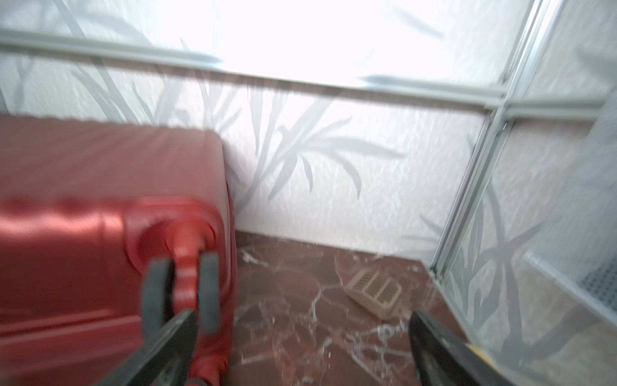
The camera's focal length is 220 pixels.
Measured from the camera, the closer of point (306, 289) and the spinner wheel seen at (187, 287) is the spinner wheel seen at (187, 287).
A straight line from the spinner wheel seen at (187, 287) to point (47, 247) would be 11 centimetres long.
Point (350, 148) sits deeper in the scene than point (47, 247), by 37 centimetres.
The distance between the lens and point (509, 134) is 42 centimetres.
In camera coordinates, point (357, 91) has a depth of 48 centimetres.
From the lens, point (55, 114) is about 56 centimetres away.
